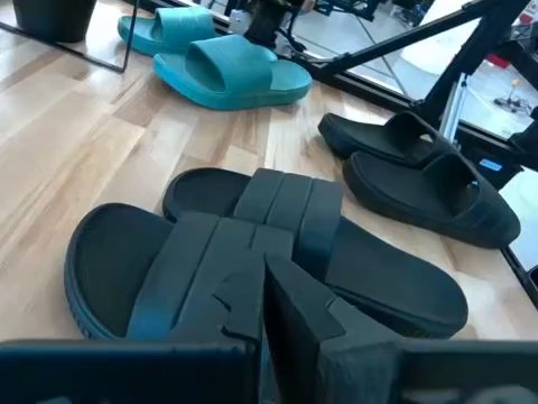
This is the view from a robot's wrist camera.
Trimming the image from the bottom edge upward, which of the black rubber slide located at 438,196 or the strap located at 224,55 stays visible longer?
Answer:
The strap.
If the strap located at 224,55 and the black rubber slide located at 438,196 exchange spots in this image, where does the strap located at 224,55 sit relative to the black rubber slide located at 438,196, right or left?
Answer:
Right.
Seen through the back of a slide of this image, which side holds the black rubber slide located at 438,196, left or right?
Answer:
Left.
